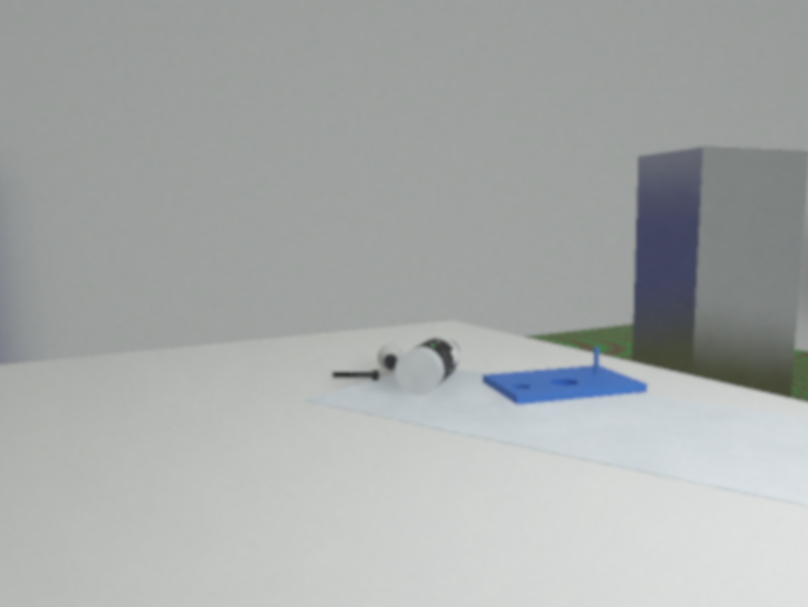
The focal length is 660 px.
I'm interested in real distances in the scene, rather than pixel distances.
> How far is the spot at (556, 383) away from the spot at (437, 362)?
13.1 centimetres
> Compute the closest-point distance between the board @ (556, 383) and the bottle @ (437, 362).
3.1 centimetres
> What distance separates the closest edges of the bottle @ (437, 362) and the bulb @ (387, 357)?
2.7 centimetres
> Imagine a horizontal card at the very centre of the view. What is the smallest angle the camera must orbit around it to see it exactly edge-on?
6°
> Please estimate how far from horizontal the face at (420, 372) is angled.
90°
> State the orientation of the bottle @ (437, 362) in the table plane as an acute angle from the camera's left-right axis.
71°
